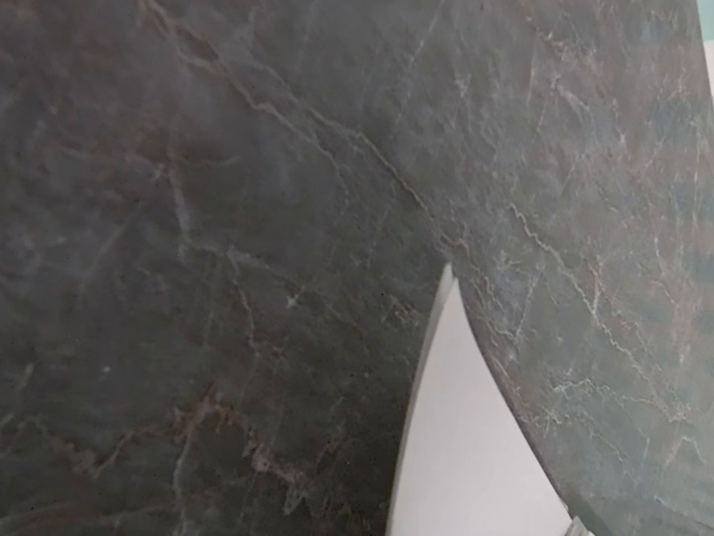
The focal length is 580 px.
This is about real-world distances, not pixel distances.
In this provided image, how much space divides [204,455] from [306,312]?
1.31 inches

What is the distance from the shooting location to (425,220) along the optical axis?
0.472 ft

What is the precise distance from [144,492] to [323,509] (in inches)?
1.77

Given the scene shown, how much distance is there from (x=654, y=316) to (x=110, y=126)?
239mm

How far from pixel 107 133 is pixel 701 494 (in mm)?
388

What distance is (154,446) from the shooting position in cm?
10.2

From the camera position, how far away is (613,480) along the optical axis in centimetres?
24.6

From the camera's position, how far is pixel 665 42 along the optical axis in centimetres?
22.6

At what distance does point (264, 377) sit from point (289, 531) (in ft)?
0.115

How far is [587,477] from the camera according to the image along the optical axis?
8.91 inches

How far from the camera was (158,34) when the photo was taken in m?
0.096

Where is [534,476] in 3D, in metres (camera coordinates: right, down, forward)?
(0.061, 0.067, 0.195)

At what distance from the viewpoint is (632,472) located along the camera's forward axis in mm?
259

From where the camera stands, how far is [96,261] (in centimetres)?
9.3

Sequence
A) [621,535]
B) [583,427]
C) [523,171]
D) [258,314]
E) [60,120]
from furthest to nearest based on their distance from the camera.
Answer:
1. [621,535]
2. [583,427]
3. [523,171]
4. [258,314]
5. [60,120]

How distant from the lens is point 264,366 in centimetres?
11.6

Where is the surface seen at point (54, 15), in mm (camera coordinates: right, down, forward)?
(-43, -33, 85)

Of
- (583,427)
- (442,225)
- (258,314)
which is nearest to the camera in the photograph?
(258,314)

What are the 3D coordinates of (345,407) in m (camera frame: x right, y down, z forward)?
(-0.002, 0.030, 0.133)

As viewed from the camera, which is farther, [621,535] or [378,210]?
[621,535]

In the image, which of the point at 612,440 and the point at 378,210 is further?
the point at 612,440

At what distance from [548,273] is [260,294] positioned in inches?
4.30

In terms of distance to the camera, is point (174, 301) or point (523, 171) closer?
point (174, 301)
